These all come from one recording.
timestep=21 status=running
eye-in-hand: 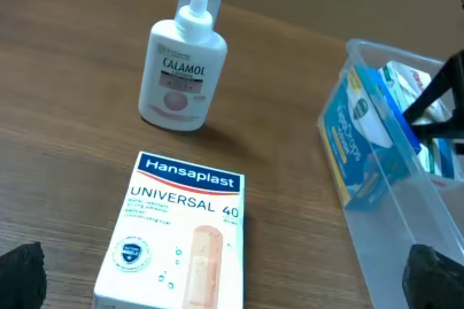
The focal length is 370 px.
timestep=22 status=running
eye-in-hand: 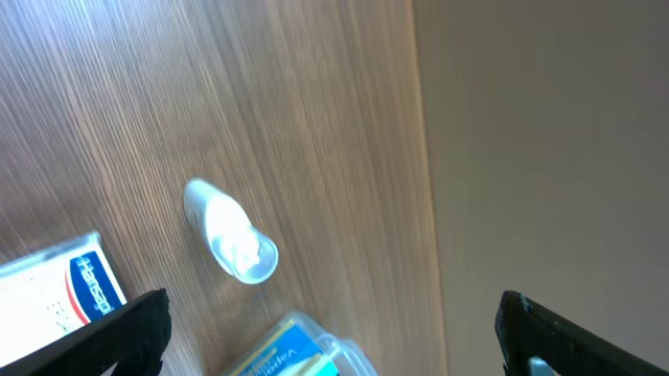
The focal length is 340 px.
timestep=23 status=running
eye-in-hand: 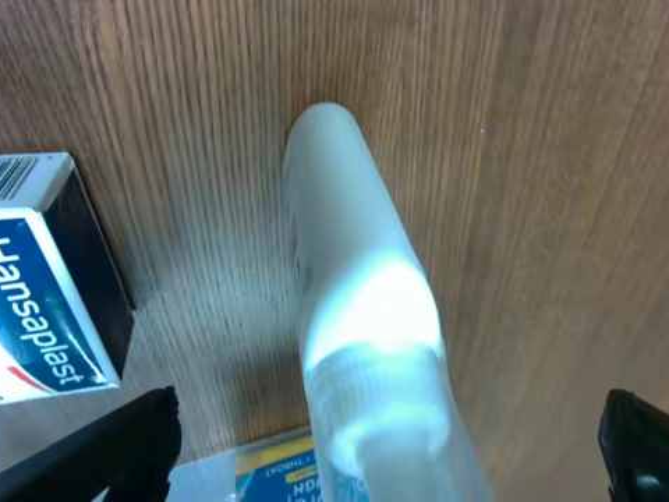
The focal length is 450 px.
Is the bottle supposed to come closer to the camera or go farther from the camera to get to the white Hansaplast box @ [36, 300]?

farther

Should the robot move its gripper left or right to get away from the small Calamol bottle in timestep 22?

right

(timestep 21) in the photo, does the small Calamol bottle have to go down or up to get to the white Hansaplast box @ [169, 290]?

down

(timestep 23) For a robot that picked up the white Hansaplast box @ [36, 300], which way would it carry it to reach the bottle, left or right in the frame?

right

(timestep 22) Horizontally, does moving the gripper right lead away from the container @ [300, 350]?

yep

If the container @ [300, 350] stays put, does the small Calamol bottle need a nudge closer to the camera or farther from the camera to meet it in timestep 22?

farther

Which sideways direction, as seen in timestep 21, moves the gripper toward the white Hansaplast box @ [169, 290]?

left

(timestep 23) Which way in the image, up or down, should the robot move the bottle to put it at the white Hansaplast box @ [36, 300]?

up

